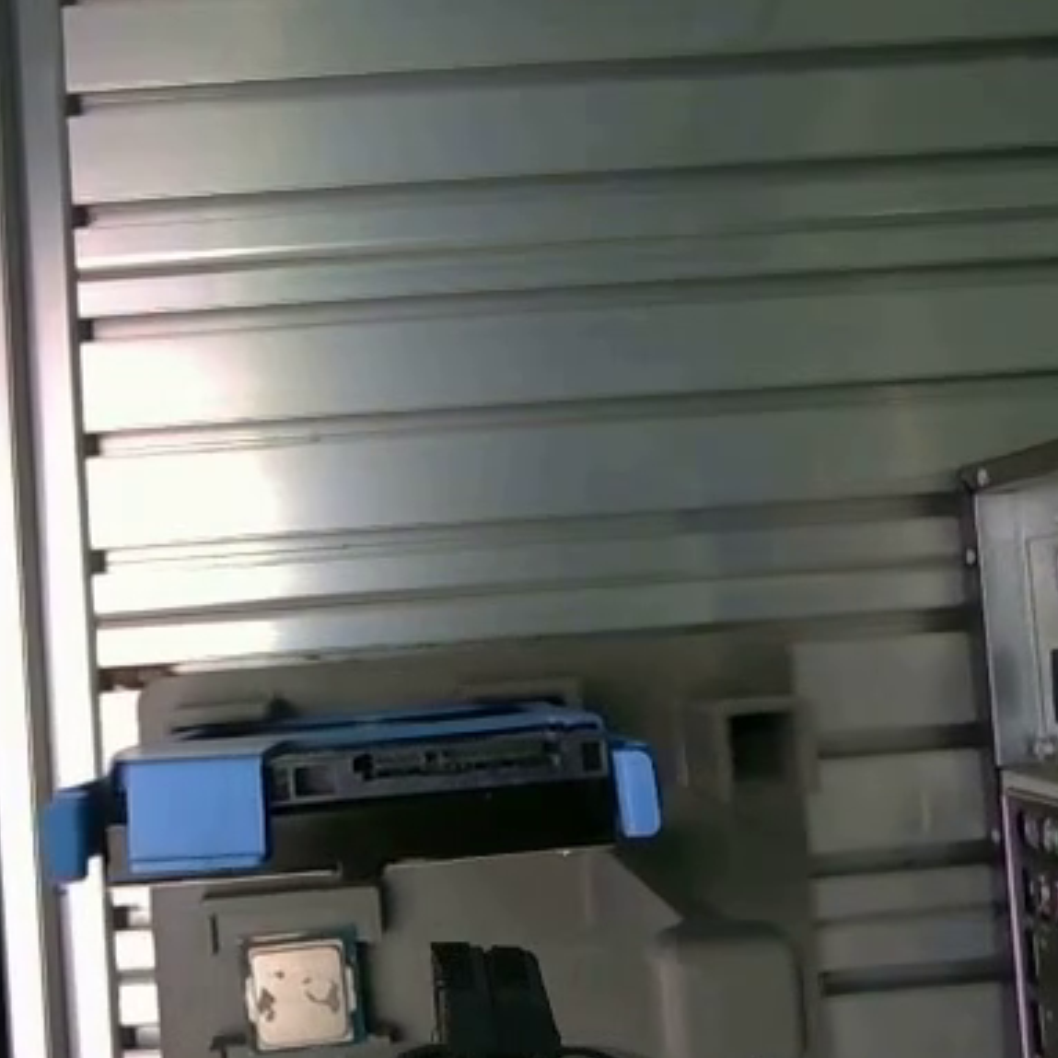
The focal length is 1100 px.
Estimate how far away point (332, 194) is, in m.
0.377
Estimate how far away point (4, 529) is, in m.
0.368
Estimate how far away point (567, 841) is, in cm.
21.2
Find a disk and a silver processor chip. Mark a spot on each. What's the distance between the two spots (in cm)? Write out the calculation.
Disk: pixel (357, 794), depth ~ 21.3 cm
Silver processor chip: pixel (302, 990), depth ~ 34.4 cm
Difference across the image ~ 9.1 cm
Depth difference = 34.4 - 21.3 = 13.1 cm
Total distance = sqrt(difference across the image**2 + depth difference**2) = sqrt(9.1**2 + 13.1**2) = 16.0 cm
